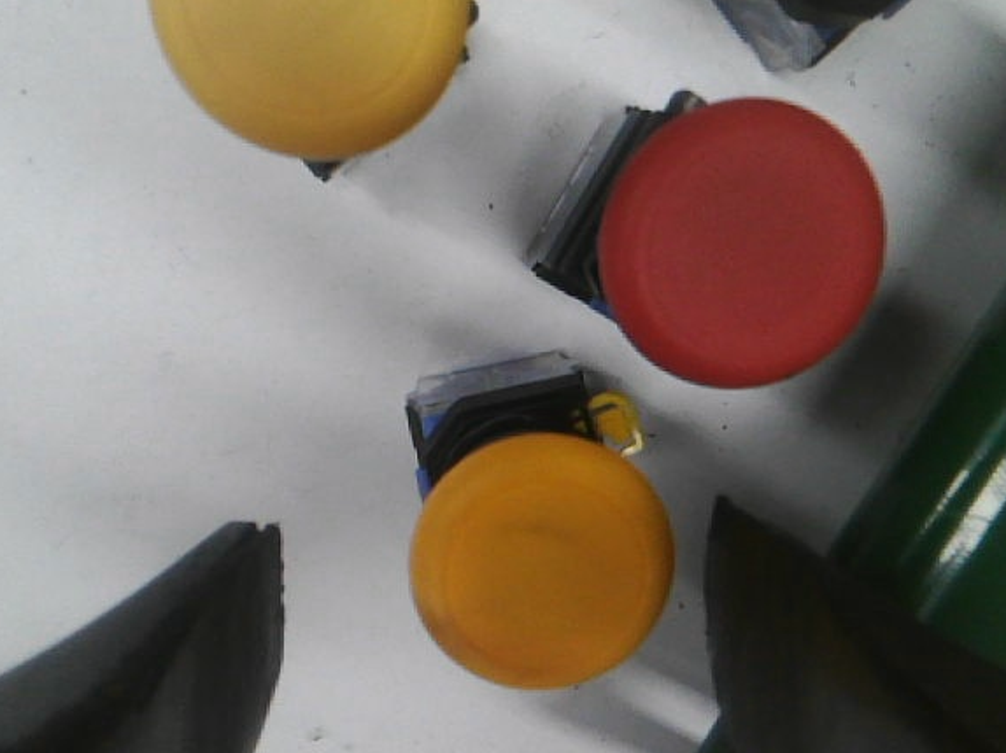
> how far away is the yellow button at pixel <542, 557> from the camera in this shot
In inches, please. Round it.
5 inches.
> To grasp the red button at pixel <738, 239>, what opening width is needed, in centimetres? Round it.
4 centimetres.
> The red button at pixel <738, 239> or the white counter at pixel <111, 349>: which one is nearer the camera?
The red button.
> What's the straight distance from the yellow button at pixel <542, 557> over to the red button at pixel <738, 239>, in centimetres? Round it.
5 centimetres.
